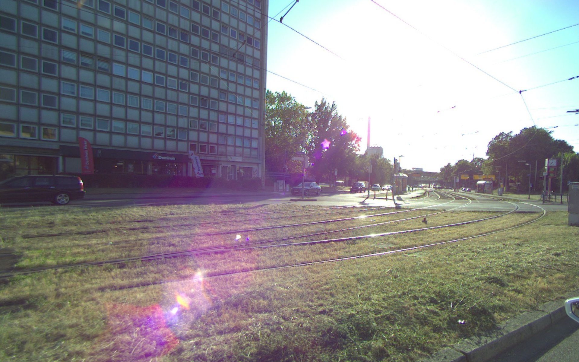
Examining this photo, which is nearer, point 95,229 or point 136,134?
point 95,229

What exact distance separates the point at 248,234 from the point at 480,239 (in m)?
5.99

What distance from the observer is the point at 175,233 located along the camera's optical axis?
7289mm

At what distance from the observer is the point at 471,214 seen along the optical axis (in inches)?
553

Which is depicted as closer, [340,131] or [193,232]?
[193,232]

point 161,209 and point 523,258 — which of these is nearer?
point 523,258

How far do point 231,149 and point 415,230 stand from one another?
1441 inches

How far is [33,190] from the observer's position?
14055 millimetres

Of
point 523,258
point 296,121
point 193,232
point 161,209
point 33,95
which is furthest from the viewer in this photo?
point 296,121

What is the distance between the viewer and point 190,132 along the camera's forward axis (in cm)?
3820

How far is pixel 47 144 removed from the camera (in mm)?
27844

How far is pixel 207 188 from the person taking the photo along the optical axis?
94.0ft

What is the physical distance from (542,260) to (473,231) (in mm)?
4162

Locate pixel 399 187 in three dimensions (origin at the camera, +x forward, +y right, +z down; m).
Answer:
(44.25, 16.12, 0.65)

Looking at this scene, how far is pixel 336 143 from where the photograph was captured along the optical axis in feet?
198

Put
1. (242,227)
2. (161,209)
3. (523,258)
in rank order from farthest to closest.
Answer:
(161,209) → (242,227) → (523,258)

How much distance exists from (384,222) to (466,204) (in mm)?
12569

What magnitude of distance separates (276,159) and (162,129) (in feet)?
89.6

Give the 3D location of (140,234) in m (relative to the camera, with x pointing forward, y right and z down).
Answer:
(6.90, -3.51, 1.15)

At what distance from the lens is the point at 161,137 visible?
35.6m

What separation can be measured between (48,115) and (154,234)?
29.6 metres

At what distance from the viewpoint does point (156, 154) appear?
34950 millimetres

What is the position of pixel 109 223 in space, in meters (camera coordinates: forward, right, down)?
(8.06, -4.96, 1.04)
